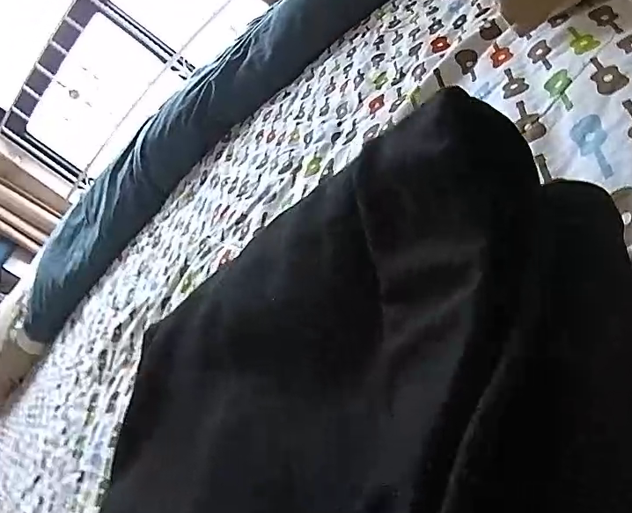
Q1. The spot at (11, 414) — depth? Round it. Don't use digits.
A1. One hundred twenty-four centimetres

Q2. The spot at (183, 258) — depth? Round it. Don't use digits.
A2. Sixty-five centimetres

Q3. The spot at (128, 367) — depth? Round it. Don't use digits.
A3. Fifty-nine centimetres

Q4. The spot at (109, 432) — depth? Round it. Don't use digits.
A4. Fifty centimetres

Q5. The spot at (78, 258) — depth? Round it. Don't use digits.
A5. One hundred nine centimetres

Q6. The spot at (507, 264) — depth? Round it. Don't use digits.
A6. Fourteen centimetres

